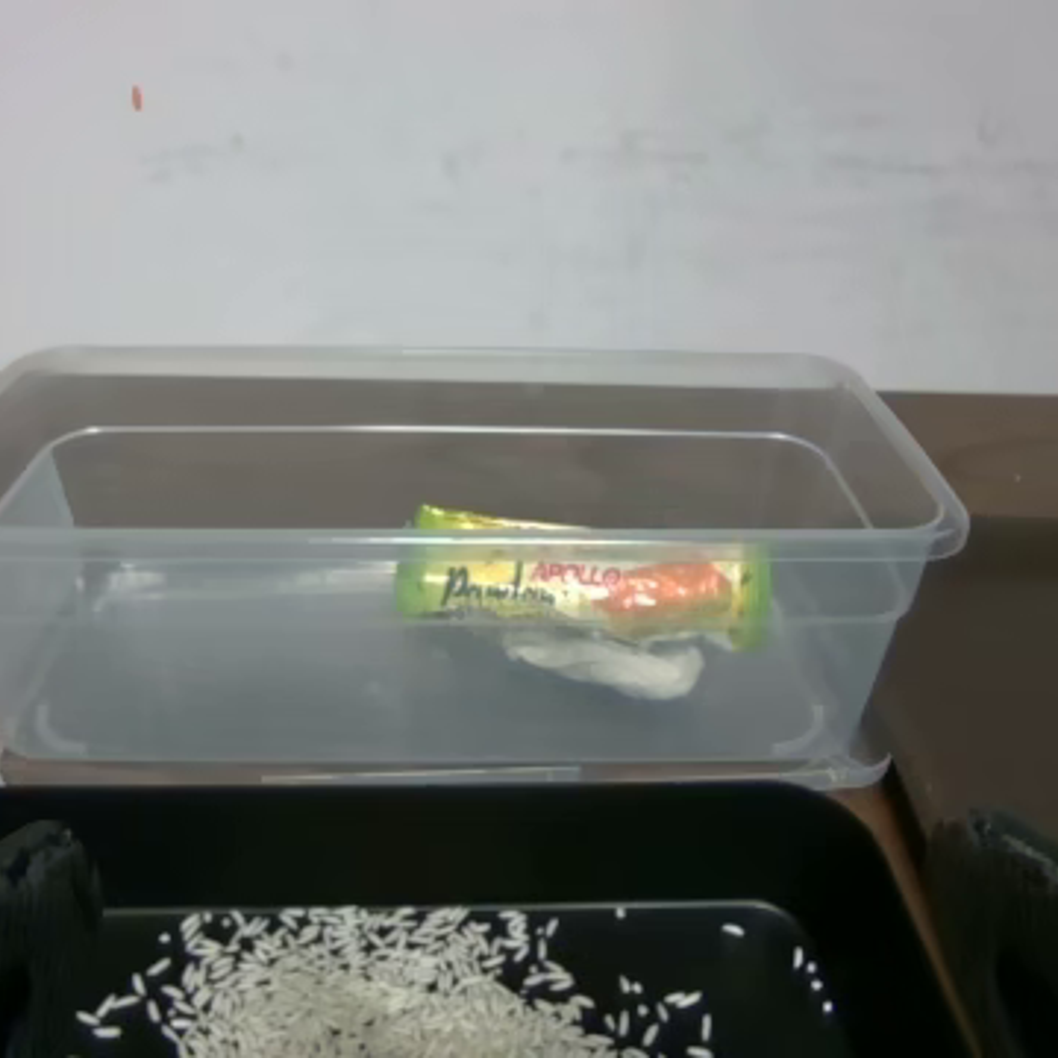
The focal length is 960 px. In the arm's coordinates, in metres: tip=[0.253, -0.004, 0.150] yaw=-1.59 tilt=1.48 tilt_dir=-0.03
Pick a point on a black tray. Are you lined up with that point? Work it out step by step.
Black tray: at (747, 853)
Spot straight below the gripper: below the picture
Gap right in the picture ~ 0.080 m
Gap up in the picture ~ 0.124 m
Picture right, in the arm's axes = (cos(yaw), sin(yaw)) = (cos(-1.59), sin(-1.59)) = (-0.019, -1.000)
Picture up, in the arm's axes = (-sin(yaw), cos(yaw)) = (1.000, -0.019)
Move = gap right * picture right + gap up * picture up = 0.080 * (-0.019, -1.000) + 0.124 * (1.000, -0.019) = (0.122, -0.082) m
New position = tip + move = (0.253, -0.004) + (0.122, -0.082) = (0.375, -0.086) m
Length of the move = sqrt(0.122**2 + (-0.082)**2) = 0.147 m
Lined up (within 0.02 m)? 0.147 >= 0.02, so no
